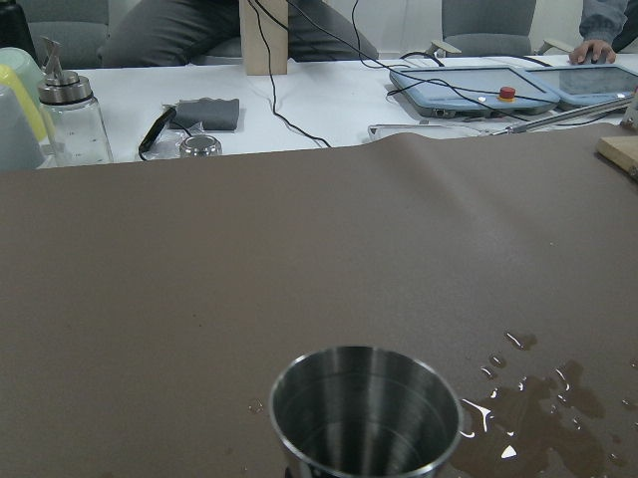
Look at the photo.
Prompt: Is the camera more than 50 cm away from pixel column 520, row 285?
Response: No.

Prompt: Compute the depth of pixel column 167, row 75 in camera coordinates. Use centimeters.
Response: 100.8

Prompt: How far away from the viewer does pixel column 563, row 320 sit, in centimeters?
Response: 32.2

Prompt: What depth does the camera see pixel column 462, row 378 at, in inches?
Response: 10.9

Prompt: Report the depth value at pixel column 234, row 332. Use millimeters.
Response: 299

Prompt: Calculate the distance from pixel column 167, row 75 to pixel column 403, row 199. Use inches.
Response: 30.4

